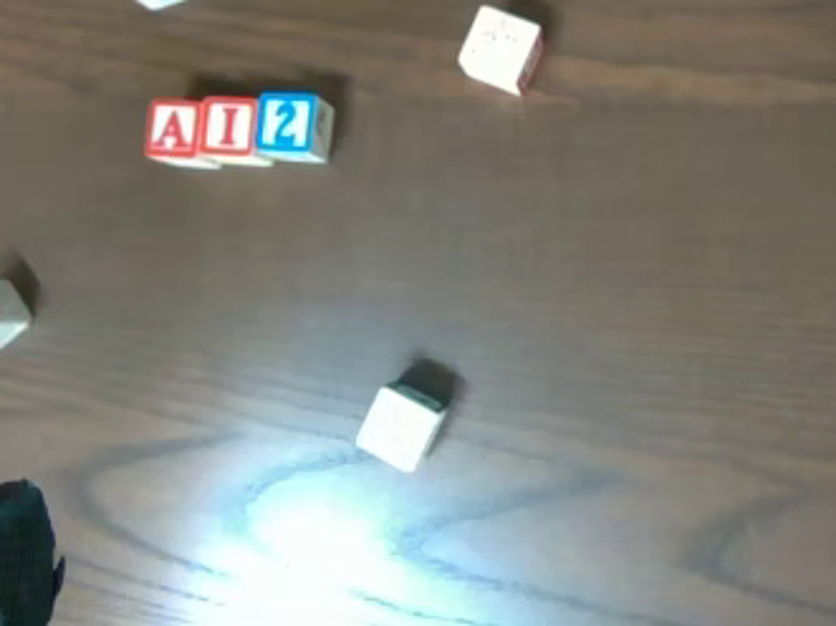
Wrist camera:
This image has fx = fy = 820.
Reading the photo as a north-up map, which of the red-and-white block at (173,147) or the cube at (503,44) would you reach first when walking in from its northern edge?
the cube
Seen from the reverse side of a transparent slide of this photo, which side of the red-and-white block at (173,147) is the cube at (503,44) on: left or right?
left
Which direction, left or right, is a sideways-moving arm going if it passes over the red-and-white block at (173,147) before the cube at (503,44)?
right
